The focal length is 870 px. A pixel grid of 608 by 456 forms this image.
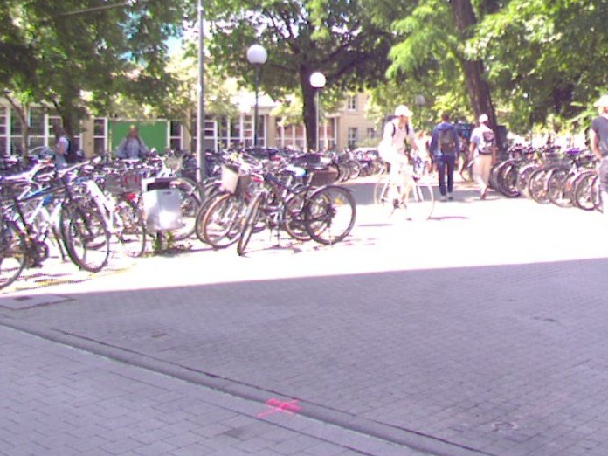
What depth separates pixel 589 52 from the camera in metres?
17.8

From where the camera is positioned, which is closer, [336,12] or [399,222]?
[399,222]

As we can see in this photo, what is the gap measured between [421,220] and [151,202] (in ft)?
12.9

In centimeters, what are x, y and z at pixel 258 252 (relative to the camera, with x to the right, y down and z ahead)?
(-50, 25, 1019)

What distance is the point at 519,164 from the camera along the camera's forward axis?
60.9 ft

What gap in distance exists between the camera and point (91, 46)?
23.9 metres

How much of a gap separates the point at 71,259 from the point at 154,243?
116cm

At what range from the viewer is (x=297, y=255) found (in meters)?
9.89

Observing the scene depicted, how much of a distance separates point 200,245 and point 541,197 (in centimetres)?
800

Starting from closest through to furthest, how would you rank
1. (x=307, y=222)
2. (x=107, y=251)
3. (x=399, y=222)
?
(x=107, y=251), (x=307, y=222), (x=399, y=222)

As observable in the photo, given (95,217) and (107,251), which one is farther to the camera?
(95,217)

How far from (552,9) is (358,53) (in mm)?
27299

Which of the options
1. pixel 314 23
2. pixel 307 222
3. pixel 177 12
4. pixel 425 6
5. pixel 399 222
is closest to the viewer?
pixel 307 222

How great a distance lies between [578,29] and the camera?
1473 centimetres

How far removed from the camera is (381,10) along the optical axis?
119 ft

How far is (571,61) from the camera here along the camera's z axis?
58.8 ft

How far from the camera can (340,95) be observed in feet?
166

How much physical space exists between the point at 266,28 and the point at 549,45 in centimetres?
2476

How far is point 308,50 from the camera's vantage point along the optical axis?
4025 cm

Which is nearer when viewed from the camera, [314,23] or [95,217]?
[95,217]

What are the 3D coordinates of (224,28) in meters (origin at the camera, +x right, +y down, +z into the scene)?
(-4.33, -10.71, 48.31)

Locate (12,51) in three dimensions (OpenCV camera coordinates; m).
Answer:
(-8.17, -4.91, 25.68)

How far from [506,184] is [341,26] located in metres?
24.0
